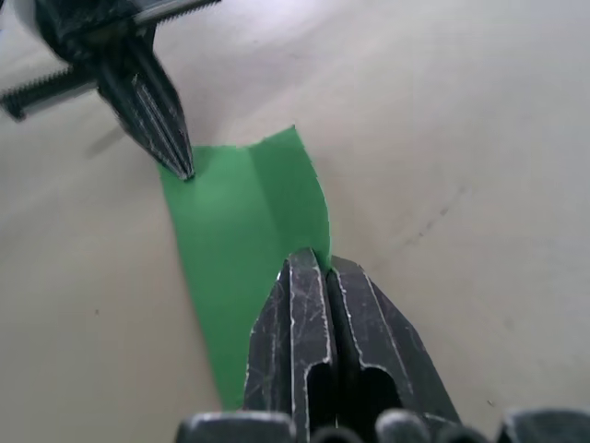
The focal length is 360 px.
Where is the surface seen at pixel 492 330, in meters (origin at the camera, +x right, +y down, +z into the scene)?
(0.059, 0.034, 0.107)

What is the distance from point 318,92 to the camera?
18.2 cm

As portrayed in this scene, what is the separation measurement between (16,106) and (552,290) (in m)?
0.238

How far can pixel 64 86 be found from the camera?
17.5 cm

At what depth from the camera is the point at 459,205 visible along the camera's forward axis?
0.430 feet

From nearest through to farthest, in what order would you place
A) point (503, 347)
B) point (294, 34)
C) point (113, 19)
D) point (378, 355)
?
point (378, 355), point (503, 347), point (113, 19), point (294, 34)

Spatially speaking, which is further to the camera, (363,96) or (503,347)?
(363,96)

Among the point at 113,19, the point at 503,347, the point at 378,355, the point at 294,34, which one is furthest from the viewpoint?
the point at 294,34

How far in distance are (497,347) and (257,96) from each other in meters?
0.157

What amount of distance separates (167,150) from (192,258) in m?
0.053

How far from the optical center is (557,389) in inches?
3.82

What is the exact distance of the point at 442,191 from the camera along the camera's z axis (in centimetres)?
13.6

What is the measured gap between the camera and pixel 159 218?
0.543ft

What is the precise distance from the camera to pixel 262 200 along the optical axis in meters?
0.143

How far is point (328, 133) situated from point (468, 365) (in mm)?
107

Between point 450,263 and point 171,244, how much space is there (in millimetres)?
110

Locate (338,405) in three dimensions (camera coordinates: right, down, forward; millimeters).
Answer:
(7, 32, 61)

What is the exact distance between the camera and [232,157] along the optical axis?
0.542 feet

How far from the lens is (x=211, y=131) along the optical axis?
7.42 inches

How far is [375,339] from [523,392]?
0.066 m

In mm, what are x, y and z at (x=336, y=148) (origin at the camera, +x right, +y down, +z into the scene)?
(18, -31, 157)

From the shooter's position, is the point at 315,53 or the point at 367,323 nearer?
the point at 367,323

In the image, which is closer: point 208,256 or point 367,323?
point 367,323
